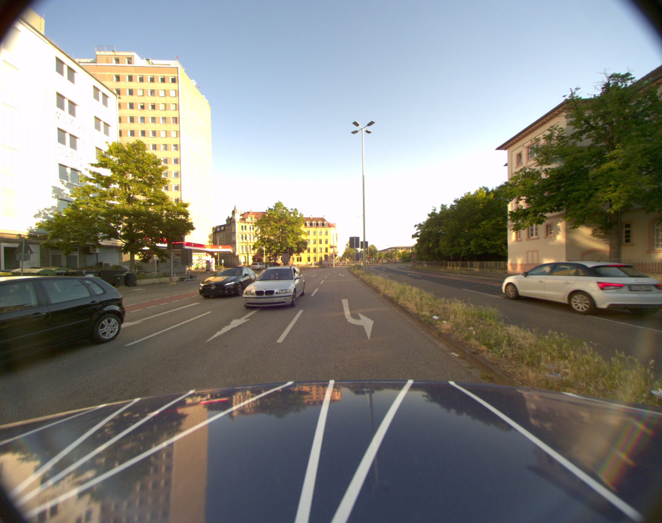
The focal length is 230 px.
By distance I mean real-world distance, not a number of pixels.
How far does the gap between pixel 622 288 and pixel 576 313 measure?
1916mm

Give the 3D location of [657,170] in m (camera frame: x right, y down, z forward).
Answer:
(18.05, -5.22, 12.92)

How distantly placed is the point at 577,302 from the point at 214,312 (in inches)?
428

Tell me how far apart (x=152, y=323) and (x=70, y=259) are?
20017mm

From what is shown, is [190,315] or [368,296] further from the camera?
[368,296]

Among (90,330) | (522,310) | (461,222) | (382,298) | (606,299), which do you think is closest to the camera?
(90,330)

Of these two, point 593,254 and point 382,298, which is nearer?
point 382,298

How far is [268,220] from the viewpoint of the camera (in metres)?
59.9

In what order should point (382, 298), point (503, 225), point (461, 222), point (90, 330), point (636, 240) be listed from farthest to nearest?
1. point (461, 222)
2. point (503, 225)
3. point (636, 240)
4. point (382, 298)
5. point (90, 330)

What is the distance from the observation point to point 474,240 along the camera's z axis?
2845 cm

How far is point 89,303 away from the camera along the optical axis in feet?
15.2

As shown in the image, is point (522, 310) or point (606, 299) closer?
point (606, 299)

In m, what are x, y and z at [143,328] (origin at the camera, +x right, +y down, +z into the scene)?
(-5.21, 1.76, 6.41)

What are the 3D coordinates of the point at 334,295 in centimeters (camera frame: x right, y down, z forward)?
(10, 152, 1134)

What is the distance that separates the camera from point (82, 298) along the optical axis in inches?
181

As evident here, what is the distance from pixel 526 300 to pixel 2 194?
29.3 metres

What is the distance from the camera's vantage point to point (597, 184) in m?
12.2

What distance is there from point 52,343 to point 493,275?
1068 inches

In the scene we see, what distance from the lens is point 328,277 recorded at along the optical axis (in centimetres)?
2390

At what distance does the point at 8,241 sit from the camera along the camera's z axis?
1505 cm

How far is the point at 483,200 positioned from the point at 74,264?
1715 inches

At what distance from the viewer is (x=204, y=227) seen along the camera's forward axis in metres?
56.3

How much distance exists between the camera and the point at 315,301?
9.65 m
